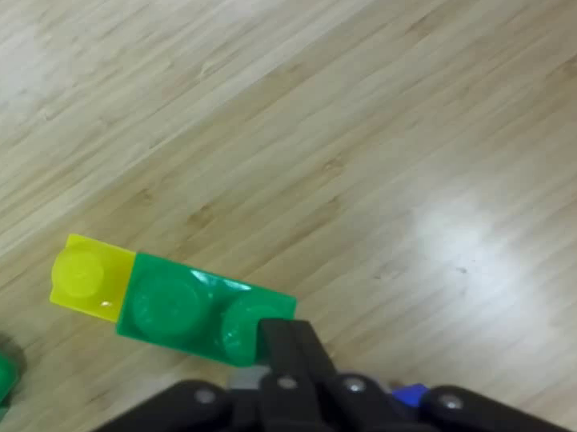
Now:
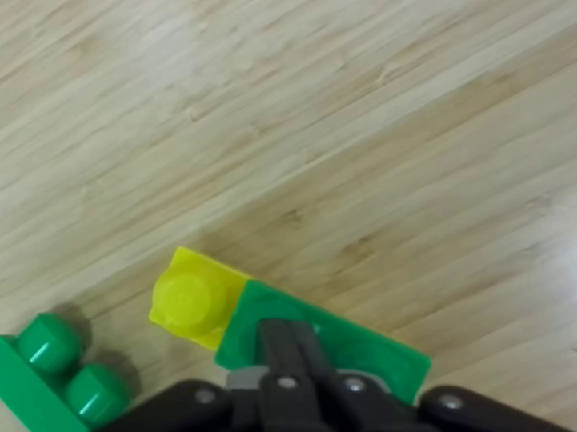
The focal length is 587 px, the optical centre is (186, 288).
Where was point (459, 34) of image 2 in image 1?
[258, 35]
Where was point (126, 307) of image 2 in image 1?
[3, 293]
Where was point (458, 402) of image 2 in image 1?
on the gripper
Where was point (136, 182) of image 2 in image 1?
[2, 178]
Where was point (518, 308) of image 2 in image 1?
[331, 249]
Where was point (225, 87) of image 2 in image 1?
[73, 89]
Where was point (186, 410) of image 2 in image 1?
on the gripper
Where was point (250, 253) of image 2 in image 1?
[111, 230]
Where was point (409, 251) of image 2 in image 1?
[242, 213]
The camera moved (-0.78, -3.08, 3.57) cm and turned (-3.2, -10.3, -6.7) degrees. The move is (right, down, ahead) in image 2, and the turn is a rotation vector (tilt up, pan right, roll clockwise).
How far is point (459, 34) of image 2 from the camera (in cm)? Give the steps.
Same point in image 1: (258, 35)
Lens distortion: small
Corrected for the turn = (258, 35) rotated by (3.2, 10.3, 6.7) degrees = (406, 0)
Parallax in x = 406 - 459 = -53 px
Pixels from centre = 406 - 186 = 220 px
Depth = (focal length * move right - pixels from centre * move ahead) / parallax = (587 * (-0.78) - 220 * 3.57) / (-53) = (-457.86 - 785.4) / (-53) = -1243.26 / (-53) = 23.5 cm
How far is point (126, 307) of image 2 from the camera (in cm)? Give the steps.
Same point in image 1: (3, 293)
Lens distortion: small
Corrected for the turn = (3, 293) rotated by (3.2, 10.3, 6.7) degrees = (116, 246)
Parallax in y = 246 - 307 = -61 px
Pixels from centre = 246 - 288 = -42 px
Depth = (focal length * move down - pixels from centre * move ahead) / parallax = (587 * (-3.08) - (-42) * 3.57) / (-61) = (-1807.96 - (-149.94)) / (-61) = -1658.02 / (-61) = 27.2 cm
